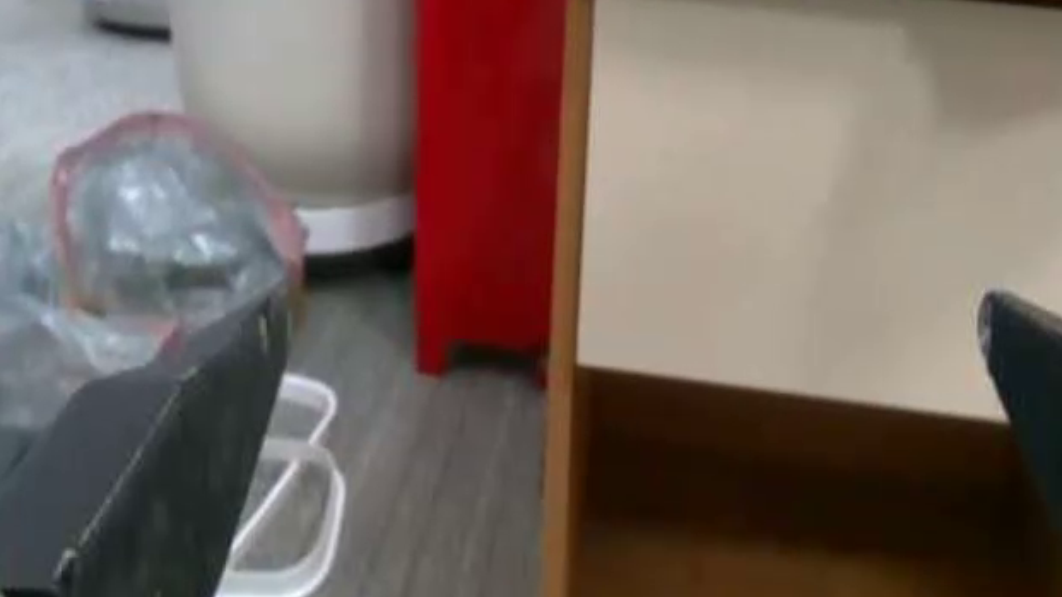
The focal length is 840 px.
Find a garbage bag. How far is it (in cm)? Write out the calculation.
Pixel: (170, 223)
Edges: (53, 219), (296, 219)
Span in pixels = 296 - 53 = 243 px
Physical span ~ 26.1 cm
Depth = focal length * physical span / span in pixels = 840 * 26.1 / 243 = 90.2 cm
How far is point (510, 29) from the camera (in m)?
0.833
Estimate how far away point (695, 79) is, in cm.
36.2
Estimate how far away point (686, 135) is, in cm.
37.1
